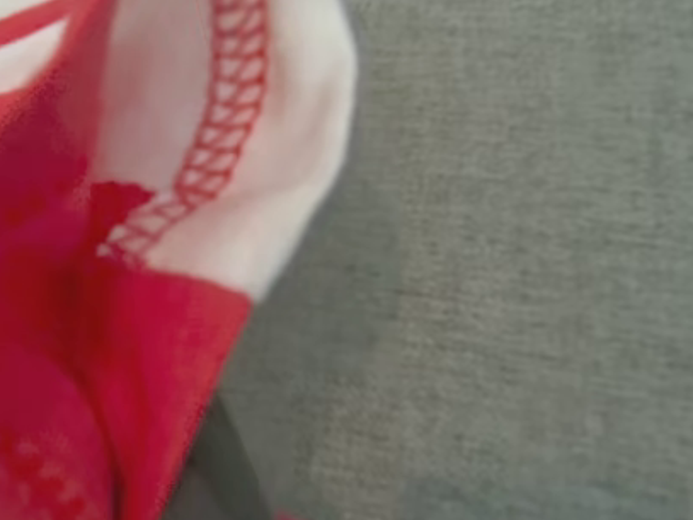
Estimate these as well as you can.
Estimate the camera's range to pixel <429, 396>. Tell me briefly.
Its depth is about 12.1 cm.
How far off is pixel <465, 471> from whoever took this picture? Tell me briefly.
Roughly 11.8 cm from the viewpoint.
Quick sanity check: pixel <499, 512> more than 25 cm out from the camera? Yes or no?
No.
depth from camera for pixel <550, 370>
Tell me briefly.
The depth is 12.3 cm.
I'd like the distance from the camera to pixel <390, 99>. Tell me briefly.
I'd say 13.6 cm.
